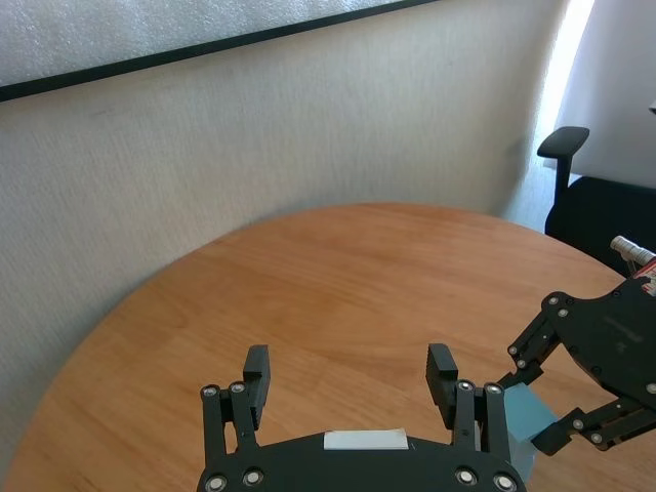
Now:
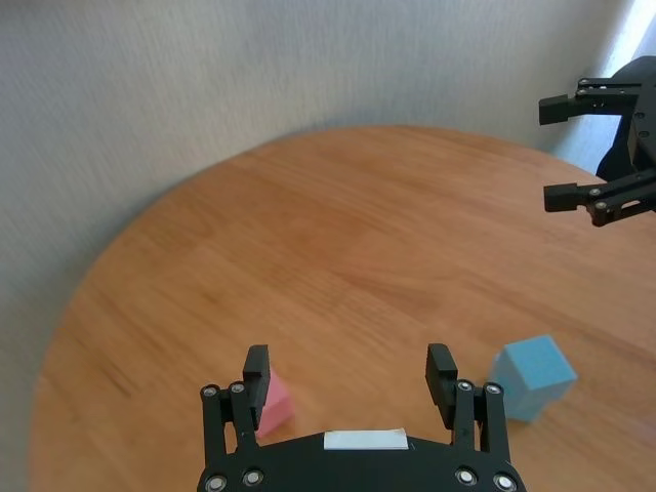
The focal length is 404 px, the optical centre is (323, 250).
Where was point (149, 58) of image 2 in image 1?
[119, 163]
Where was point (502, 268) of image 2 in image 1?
[472, 327]
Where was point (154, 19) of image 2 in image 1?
[123, 129]
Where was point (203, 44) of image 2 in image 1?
[170, 147]
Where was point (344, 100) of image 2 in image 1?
[306, 185]
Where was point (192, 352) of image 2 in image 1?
[171, 451]
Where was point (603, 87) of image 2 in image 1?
moved
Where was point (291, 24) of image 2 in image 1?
[251, 123]
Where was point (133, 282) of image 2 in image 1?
[105, 383]
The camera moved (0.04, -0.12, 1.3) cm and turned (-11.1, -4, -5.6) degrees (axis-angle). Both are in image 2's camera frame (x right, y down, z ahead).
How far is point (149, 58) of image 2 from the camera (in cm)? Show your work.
Match in image 1: (119, 163)
Lens distortion: small
Corrected for the turn = (119, 163) rotated by (11.1, 4, 5.6) degrees = (155, 61)
Shift in x = 155 - 149 = 6 px, too small to triangulate
Depth ≈ 42.6 cm
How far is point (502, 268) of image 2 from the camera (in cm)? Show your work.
Match in image 1: (472, 327)
Lens distortion: small
Corrected for the turn = (472, 327) rotated by (11.1, 4, 5.6) degrees = (497, 265)
Shift in x = 497 - 502 = -5 px, too small to triangulate
Depth ≈ 37.1 cm
